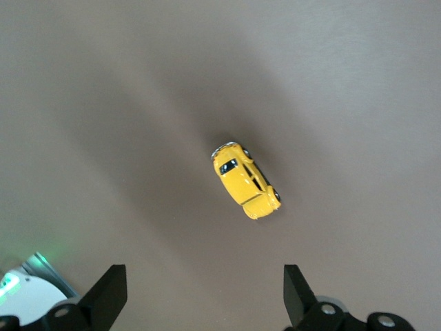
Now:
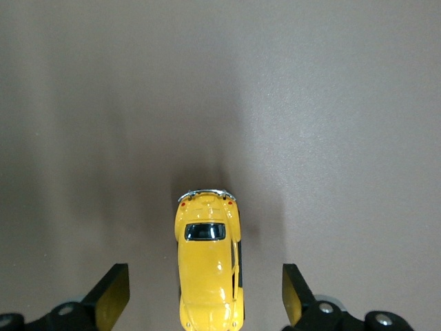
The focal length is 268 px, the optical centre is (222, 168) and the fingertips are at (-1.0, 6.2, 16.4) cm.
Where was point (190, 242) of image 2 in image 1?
[224, 174]
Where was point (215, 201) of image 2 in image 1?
[227, 149]
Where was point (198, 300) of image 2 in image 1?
[246, 200]
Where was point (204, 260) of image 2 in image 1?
[235, 179]
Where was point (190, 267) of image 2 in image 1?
[231, 186]
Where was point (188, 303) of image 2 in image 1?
[243, 204]
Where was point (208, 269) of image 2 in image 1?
[240, 183]
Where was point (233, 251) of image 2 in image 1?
[247, 168]
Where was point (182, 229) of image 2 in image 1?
[218, 170]
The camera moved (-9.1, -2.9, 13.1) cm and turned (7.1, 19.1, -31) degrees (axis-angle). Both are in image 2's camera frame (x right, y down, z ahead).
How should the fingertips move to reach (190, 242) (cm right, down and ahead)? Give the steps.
Same point in image 1: (224, 174)
Lens distortion: small
Without the rotation = (224, 174) rotated by (-7.1, -19.1, 31) degrees = (122, 183)
Parallax in x = 122 - 190 = -68 px
Pixels from centre = 122 - 222 = -100 px
Depth = (focal length · move right - pixels from centre · move ahead) / parallax = (268 · (-9.1) - (-100) · 13.1) / (-68) = (-2438.8 - (-1310)) / (-68) = -1128.8 / (-68) = 16.6 cm
Right of the camera = (x - centre x) · depth / focal length = (190 - 222) · 16.6 / 268 = -2.0 cm
Down from the camera = (y - centre y) · depth / focal length = (242 - 168) · 16.6 / 268 = 4.6 cm
From the fingertips = (right, down, depth) - fingertips = (-2.0, 4.6, 16.6) - (-1.0, 6.2, 16.4) = (-1.0, -1.6, 0.2) cm
Between the fingers? maybe
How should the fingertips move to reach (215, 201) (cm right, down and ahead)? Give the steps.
Same point in image 1: (227, 149)
Lens distortion: small
Without the rotation = (227, 149) rotated by (-7.1, -19.1, 31) degrees = (140, 162)
Parallax in x = 140 - 215 = -75 px
Pixels from centre = 140 - 222 = -82 px
Depth = (focal length · move right - pixels from centre · move ahead) / parallax = (268 · (-9.1) - (-82) · 13.1) / (-75) = (-2438.8 - (-1074.2)) / (-75) = -1364.6 / (-75) = 18.2 cm
Right of the camera = (x - centre x) · depth / focal length = (215 - 222) · 18.2 / 268 = -0.5 cm
Down from the camera = (y - centre y) · depth / focal length = (201 - 168) · 18.2 / 268 = 2.2 cm
From the fingertips = (right, down, depth) - fingertips = (-0.5, 2.2, 18.2) - (-1.0, 6.2, 16.4) = (0.5, -4.0, 1.8) cm
Between the fingers? no
